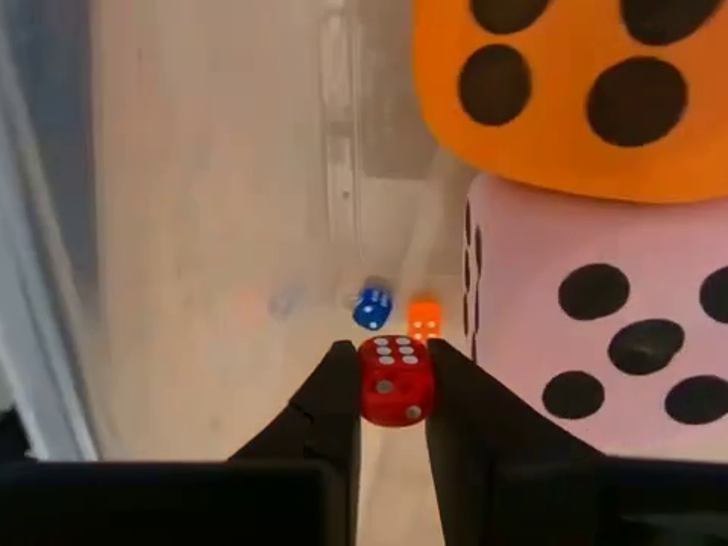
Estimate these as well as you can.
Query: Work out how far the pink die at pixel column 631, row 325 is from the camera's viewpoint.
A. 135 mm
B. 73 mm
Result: A
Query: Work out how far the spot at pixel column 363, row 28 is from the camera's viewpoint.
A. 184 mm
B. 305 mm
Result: A
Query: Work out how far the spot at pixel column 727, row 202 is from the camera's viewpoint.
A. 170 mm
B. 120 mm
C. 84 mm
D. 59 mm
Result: B
